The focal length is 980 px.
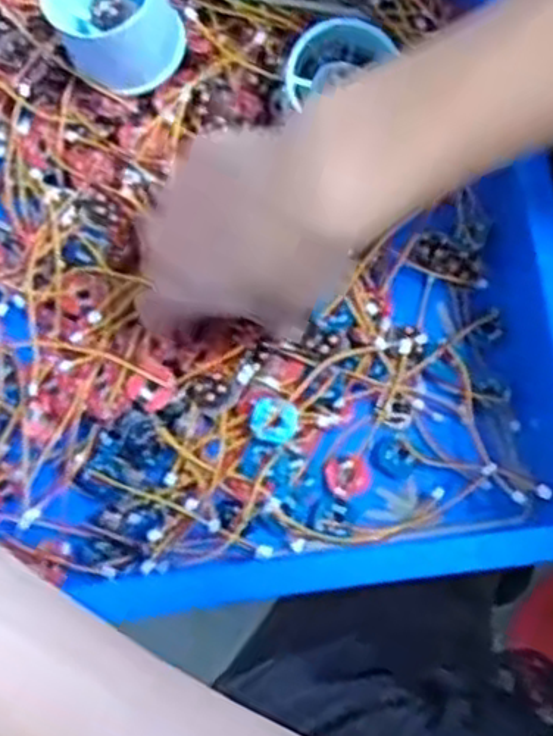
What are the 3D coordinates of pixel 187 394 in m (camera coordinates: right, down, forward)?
(-0.041, 0.012, 0.456)

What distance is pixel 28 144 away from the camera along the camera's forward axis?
0.485m

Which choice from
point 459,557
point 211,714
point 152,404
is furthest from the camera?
point 152,404

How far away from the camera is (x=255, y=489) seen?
45.1 centimetres

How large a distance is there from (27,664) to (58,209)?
0.277m

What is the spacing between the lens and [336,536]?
0.449m

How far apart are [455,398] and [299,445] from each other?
0.077 metres

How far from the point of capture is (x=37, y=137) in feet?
1.590

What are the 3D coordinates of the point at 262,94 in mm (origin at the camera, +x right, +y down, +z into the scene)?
(-7, -132, 468)

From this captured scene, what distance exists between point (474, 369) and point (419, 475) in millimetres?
57

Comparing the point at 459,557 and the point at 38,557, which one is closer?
the point at 459,557

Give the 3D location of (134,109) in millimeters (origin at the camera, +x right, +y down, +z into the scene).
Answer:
(-69, -127, 481)

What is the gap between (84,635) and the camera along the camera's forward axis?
254 mm

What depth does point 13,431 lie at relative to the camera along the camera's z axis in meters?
0.467

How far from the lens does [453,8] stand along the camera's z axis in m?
0.493

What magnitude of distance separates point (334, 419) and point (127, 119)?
178 millimetres

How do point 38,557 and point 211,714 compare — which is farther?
point 38,557

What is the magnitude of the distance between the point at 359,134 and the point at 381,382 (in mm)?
172

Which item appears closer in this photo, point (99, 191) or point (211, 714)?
point (211, 714)

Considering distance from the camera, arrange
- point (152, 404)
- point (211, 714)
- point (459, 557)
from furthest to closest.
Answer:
1. point (152, 404)
2. point (459, 557)
3. point (211, 714)

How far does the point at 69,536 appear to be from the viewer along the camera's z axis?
452mm

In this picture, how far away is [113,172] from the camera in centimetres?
47.3

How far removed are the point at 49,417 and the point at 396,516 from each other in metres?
0.168
